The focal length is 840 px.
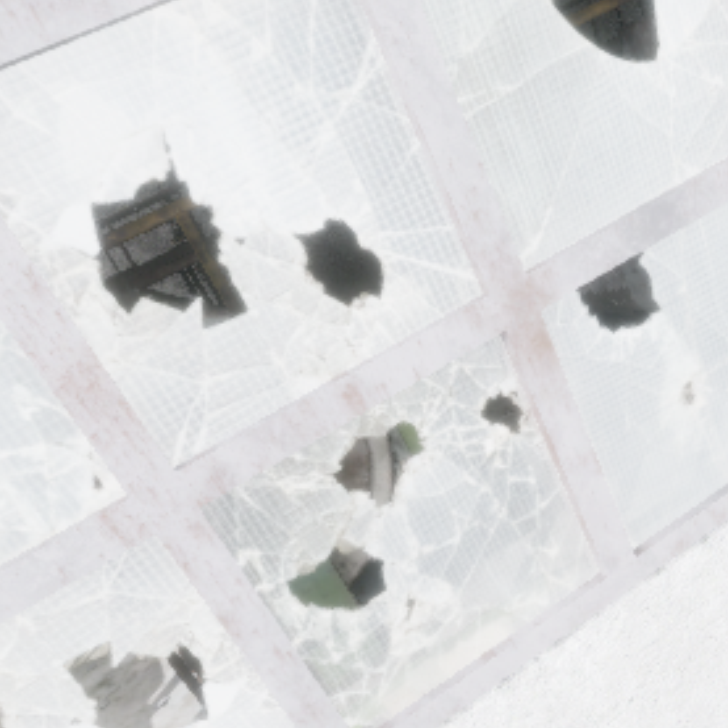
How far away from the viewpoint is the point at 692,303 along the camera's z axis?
10894mm

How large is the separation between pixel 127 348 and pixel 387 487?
3.06 m

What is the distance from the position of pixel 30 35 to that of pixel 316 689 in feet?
6.51

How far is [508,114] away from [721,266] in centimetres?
544

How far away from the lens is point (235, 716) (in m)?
8.70

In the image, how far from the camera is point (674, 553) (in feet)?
10.5

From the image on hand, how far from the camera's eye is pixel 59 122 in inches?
774

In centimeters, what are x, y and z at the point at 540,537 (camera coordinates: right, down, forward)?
(198, 196, 913)

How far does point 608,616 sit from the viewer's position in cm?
309

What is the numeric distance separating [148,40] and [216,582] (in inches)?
605

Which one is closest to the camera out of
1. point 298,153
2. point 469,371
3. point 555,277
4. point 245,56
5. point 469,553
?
point 555,277

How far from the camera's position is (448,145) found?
2778 millimetres

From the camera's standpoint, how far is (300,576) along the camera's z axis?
8.09 m

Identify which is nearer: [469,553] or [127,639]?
[469,553]

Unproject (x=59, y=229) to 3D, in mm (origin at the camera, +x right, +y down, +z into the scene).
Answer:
(-4758, -1909, 15682)

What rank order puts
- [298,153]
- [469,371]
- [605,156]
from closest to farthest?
[298,153] → [605,156] → [469,371]

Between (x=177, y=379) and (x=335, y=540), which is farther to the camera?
(x=335, y=540)

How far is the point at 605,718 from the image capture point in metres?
3.14

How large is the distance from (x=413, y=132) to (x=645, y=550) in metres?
1.73

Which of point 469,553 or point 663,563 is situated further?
point 469,553

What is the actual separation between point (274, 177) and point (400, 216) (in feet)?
12.3

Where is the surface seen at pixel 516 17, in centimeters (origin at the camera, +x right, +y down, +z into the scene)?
(392, -806, 2238)

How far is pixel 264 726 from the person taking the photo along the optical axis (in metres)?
8.25
